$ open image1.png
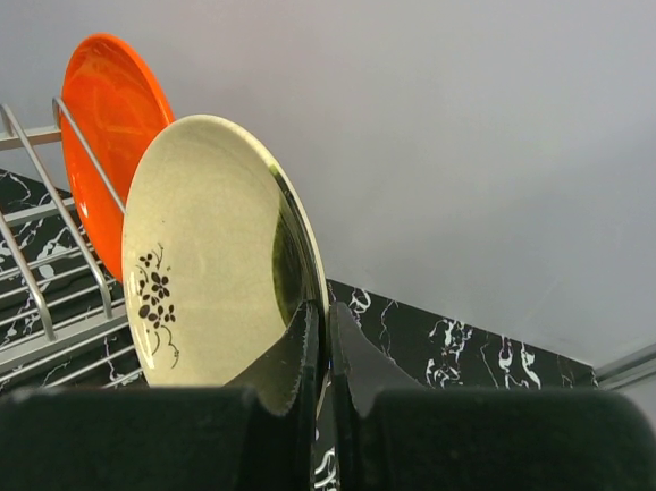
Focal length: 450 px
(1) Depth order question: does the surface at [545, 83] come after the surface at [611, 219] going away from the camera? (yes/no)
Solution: no
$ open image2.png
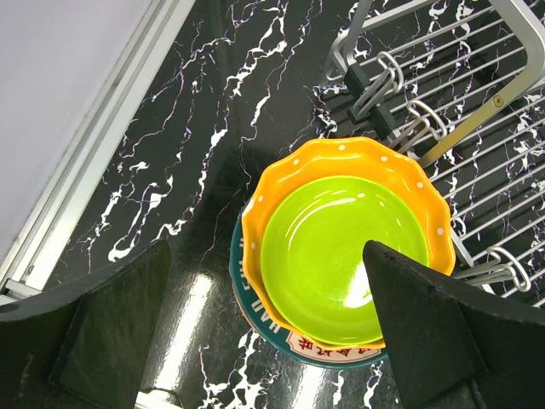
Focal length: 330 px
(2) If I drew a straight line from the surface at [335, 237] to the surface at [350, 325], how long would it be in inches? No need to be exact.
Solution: About 3 inches, straight-line.
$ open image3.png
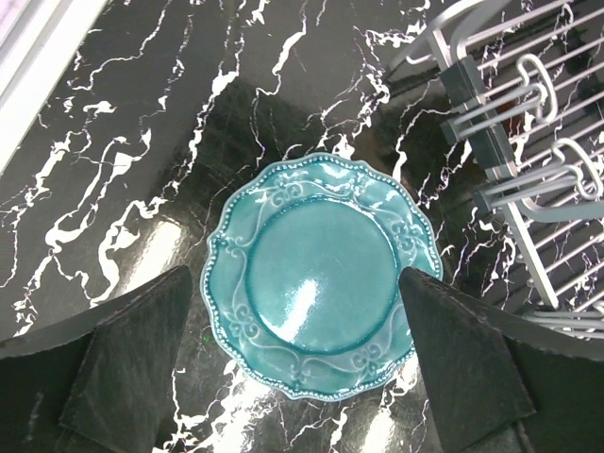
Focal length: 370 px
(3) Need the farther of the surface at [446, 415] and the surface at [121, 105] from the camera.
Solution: It's the surface at [121, 105].
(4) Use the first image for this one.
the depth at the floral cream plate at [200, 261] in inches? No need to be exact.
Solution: It's about 8 inches away.
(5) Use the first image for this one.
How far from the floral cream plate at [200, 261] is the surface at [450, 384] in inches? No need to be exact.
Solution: Roughly 17 inches in a straight line.
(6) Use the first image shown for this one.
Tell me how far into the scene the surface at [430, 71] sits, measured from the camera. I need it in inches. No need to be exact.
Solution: The surface at [430, 71] sits about 14 inches away.
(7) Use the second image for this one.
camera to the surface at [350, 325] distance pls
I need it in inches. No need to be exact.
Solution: Estimated at 11 inches.
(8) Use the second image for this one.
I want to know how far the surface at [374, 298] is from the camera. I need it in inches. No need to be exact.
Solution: It's 5 inches away.
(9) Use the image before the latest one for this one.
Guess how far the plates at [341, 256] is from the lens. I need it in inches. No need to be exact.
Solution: 12 inches or so.
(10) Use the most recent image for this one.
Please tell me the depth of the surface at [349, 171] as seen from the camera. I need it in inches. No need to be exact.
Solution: Its depth is about 12 inches.
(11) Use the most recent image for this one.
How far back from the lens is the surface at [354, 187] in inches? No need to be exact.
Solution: The depth is 13 inches.
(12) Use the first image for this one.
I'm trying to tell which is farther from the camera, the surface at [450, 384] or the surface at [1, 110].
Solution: It would be the surface at [450, 384].
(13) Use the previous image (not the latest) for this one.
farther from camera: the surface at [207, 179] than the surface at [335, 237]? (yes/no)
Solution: yes
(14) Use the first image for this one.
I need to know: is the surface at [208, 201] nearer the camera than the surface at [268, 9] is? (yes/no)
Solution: yes
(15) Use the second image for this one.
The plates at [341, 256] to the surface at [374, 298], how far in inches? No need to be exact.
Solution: Around 7 inches.
